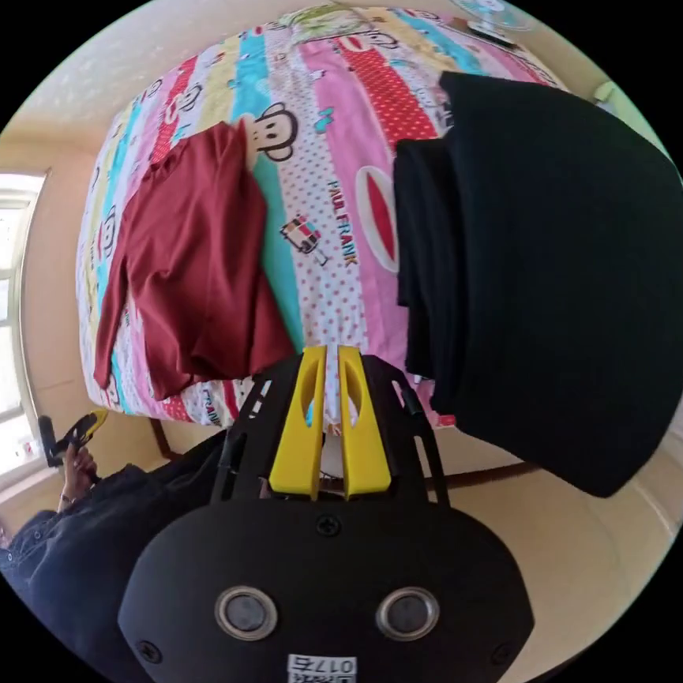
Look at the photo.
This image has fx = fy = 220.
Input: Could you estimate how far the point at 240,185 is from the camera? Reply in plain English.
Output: I'd estimate 13.8 inches.
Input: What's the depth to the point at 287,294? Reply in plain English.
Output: The point at 287,294 sits about 15.0 inches away.
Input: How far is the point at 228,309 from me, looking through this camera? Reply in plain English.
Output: Approximately 14.6 inches.
